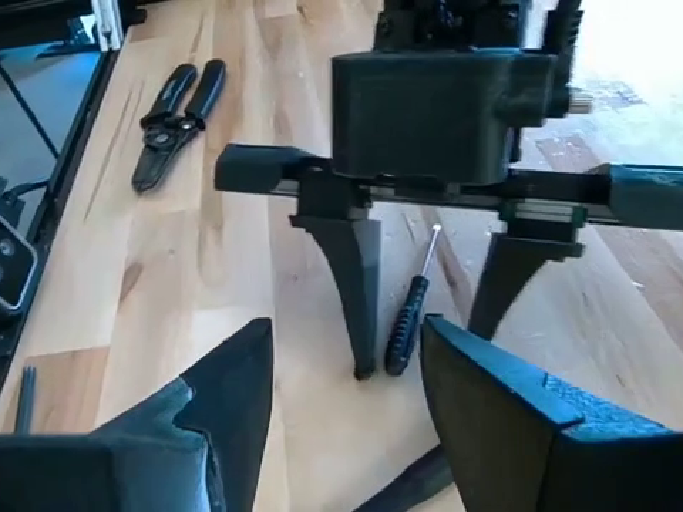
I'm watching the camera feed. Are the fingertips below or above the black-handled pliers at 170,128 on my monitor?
below
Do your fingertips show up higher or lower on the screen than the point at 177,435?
higher
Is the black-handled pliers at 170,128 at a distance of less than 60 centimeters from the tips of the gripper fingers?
yes
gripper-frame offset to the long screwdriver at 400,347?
3.3 centimeters right; 5.8 centimeters down; 8.8 centimeters forward
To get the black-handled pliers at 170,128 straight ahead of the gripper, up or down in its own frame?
up
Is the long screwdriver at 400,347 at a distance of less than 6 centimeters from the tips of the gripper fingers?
no
